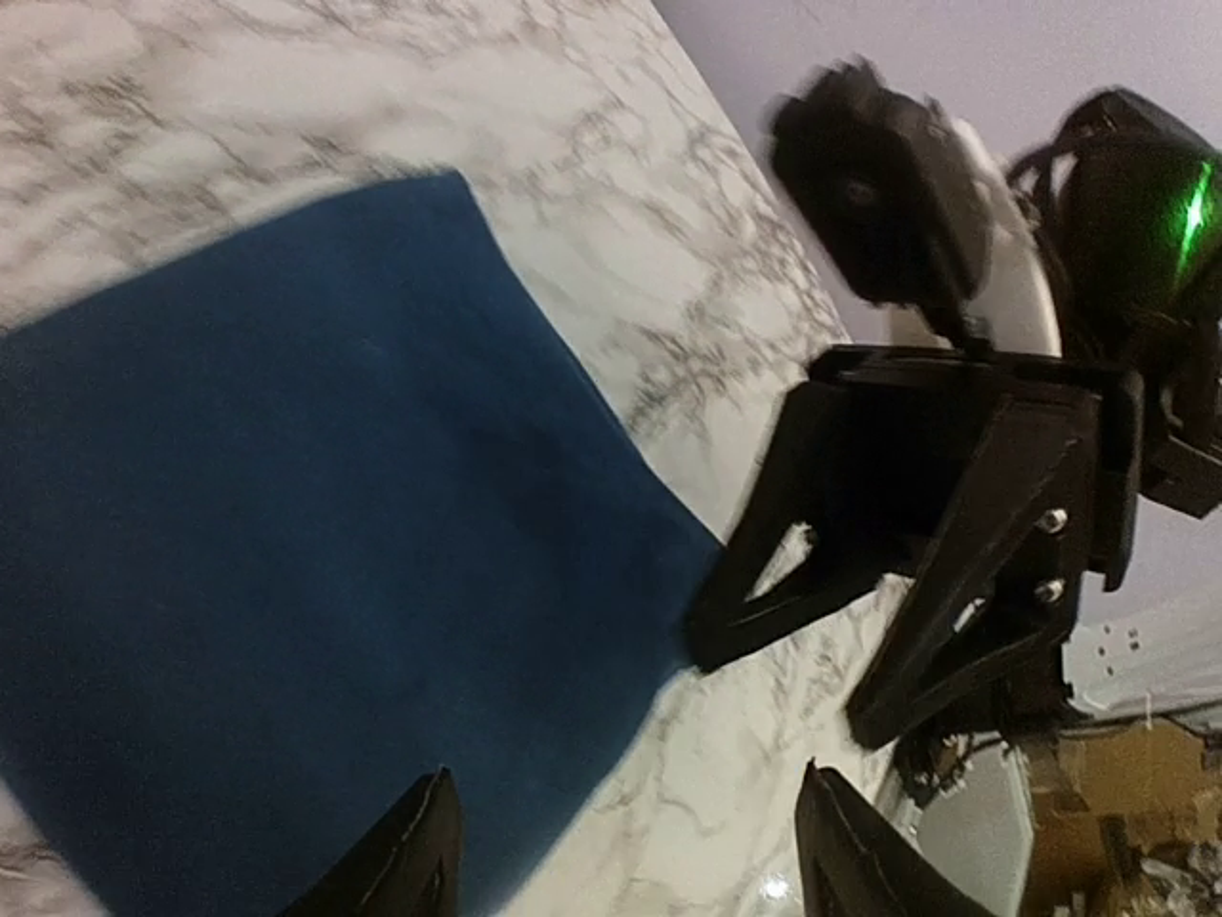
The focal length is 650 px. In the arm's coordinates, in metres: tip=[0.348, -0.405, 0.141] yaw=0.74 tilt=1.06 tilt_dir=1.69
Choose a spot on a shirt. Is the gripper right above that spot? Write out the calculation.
Shirt: pixel (287, 535)
Going straight down, the gripper lands at: (338, 744)
Gap right in the image ≈ -0.022 m
Gap up in the image ≈ 0.065 m
Image right, in the arm's axes = (cos(yaw), sin(yaw)) = (cos(0.74), sin(0.74)) = (0.738, 0.674)
Image up, in the arm's axes = (-sin(yaw), cos(yaw)) = (-0.674, 0.738)
Move = gap right × image right + gap up × image up = -0.022 × (0.738, 0.674) + 0.065 × (-0.674, 0.738) = (-0.060, 0.033) m
Goal = tip + move = (0.348, -0.405) + (-0.060, 0.033) = (0.288, -0.372) m
Length of the move = √((-0.060)² + 0.033²) = 0.068 m
Lined up (within 0.02 m)? 0.068 ≥ 0.02, so no
